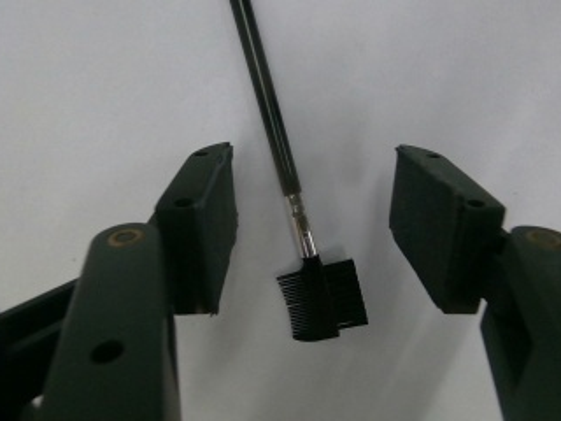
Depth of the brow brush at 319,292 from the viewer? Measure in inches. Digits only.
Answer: 4.8
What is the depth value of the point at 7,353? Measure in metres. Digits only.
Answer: 0.063
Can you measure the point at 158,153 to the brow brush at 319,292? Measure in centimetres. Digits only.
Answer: 6.6
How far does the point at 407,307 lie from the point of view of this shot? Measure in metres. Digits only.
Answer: 0.129
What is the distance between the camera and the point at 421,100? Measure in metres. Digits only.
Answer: 0.120
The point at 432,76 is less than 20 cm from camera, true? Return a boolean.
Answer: True
